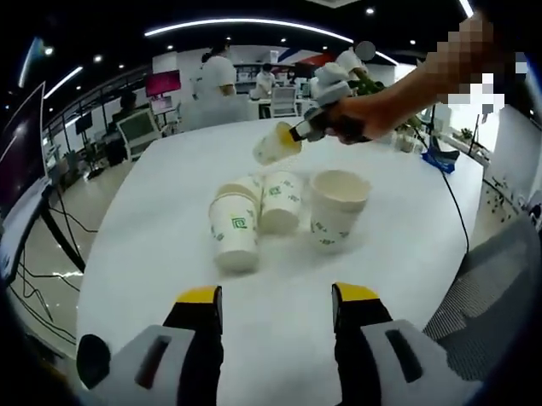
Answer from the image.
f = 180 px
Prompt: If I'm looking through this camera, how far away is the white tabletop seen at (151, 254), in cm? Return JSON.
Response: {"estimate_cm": 23.9}

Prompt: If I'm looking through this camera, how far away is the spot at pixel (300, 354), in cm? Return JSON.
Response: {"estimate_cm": 13.3}

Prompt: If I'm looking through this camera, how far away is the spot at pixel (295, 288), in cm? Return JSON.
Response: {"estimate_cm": 20.0}

